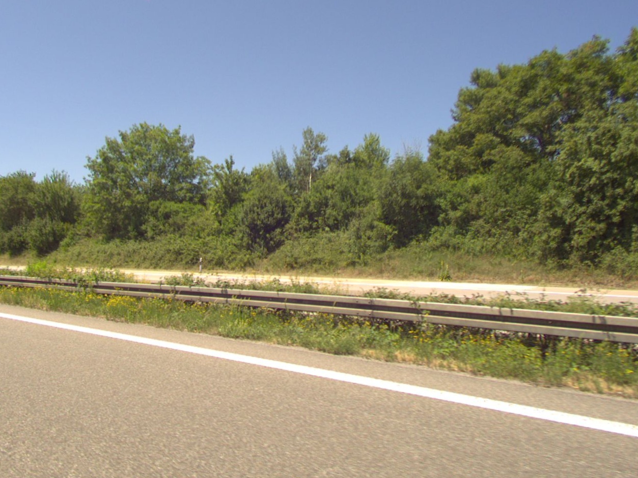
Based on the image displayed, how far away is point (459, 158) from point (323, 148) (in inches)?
497

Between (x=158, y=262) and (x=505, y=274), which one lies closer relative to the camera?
(x=505, y=274)

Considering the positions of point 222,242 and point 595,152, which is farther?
point 222,242

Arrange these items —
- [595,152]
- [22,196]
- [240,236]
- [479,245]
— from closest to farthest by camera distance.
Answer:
[595,152] < [479,245] < [240,236] < [22,196]

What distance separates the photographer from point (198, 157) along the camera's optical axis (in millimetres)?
58642

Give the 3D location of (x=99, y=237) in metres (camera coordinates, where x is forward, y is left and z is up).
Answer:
(54.69, 24.81, 0.19)

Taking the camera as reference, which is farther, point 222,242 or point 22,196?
point 22,196

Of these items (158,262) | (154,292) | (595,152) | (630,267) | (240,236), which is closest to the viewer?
(154,292)

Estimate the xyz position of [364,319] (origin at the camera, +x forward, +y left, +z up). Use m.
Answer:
(8.64, -0.72, -1.31)

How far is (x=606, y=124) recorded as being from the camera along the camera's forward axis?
1054 inches

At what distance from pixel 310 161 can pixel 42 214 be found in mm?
35850

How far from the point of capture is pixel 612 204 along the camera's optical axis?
26.8m

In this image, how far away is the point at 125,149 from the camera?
50382mm

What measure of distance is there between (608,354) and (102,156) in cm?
5000

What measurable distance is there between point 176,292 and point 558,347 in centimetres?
726

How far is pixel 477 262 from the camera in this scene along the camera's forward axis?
29475 millimetres

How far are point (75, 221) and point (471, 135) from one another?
45.7 m

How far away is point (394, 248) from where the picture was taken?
33.2 meters

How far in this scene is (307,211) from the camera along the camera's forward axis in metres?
37.7

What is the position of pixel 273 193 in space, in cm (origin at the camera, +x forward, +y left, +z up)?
(3967, 366, 345)

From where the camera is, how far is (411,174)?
110ft

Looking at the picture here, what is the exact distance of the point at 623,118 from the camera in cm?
2882

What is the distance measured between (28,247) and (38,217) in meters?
3.76
